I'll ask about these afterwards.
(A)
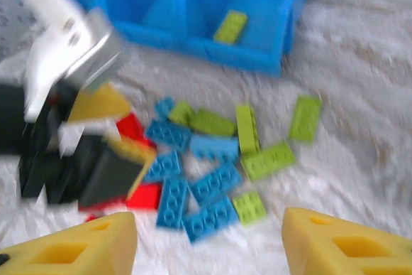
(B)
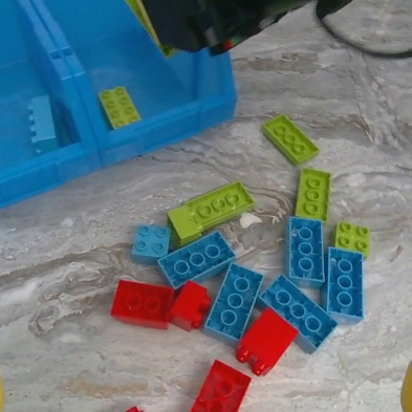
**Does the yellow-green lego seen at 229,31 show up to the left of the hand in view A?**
No

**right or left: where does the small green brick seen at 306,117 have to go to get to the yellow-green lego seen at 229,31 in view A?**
Left

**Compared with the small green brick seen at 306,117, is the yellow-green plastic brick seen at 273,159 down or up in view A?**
Down

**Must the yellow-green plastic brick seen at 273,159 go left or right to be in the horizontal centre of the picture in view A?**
Left

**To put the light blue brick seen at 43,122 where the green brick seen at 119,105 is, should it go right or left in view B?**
Right

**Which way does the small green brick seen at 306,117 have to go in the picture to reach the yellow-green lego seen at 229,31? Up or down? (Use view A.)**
Up

